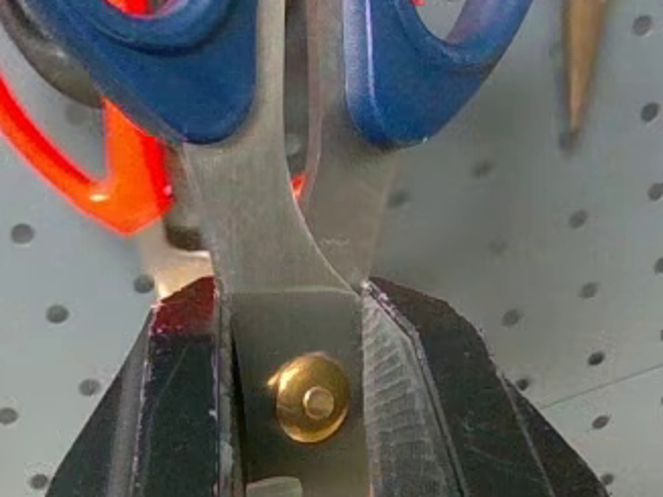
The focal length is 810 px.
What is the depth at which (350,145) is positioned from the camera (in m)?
0.09

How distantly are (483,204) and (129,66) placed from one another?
181 millimetres

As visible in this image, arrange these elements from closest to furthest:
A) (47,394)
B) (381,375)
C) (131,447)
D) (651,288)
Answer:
1. (131,447)
2. (381,375)
3. (47,394)
4. (651,288)

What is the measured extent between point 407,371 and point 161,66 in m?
0.04

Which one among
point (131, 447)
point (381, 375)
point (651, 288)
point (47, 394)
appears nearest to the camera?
point (131, 447)

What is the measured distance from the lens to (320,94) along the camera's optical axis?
90 mm

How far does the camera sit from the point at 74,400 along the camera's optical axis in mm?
234

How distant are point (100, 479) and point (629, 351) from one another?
0.25 metres

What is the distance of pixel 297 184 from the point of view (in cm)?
9.3

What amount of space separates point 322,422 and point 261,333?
0.01 metres

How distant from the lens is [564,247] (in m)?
0.26

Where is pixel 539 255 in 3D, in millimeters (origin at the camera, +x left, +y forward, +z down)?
(-63, 259, 2)

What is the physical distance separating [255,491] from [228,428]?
0.094 ft

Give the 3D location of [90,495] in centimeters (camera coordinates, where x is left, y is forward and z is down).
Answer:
(2.0, 6.4, 2.0)

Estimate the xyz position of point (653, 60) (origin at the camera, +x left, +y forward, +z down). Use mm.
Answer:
(-91, 242, -54)

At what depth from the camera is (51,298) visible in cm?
21.7

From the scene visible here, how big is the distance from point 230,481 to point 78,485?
0.043ft

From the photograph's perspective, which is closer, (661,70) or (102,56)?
(102,56)

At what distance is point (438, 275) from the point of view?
25.1 cm

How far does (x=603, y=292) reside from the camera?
272mm

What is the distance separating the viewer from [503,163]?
0.24m

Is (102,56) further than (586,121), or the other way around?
(586,121)

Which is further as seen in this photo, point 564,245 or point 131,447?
point 564,245
